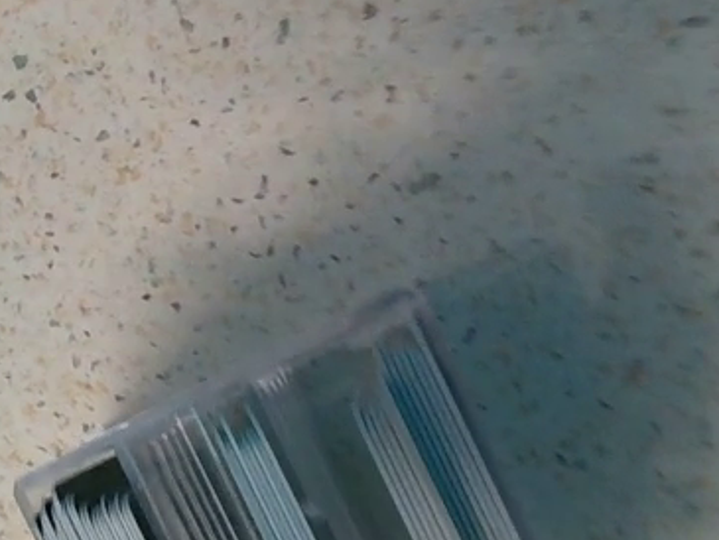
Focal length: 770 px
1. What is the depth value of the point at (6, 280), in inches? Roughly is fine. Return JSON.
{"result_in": 8}
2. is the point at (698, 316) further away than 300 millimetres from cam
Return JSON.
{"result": false}
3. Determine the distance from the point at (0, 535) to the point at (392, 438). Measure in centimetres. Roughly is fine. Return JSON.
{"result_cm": 15}
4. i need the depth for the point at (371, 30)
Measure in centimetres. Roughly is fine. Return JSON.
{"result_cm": 17}
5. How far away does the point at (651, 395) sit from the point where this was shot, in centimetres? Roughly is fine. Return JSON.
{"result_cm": 15}
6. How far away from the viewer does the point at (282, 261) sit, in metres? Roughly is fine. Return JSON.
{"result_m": 0.18}
